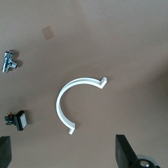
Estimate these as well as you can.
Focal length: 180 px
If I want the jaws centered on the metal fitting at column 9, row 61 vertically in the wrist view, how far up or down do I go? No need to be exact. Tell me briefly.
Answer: 63mm up in the tool frame.
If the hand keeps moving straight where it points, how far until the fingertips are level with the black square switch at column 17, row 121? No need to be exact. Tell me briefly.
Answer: Roughly 327mm ahead of the tips.
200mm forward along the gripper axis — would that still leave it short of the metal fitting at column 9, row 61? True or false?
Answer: true
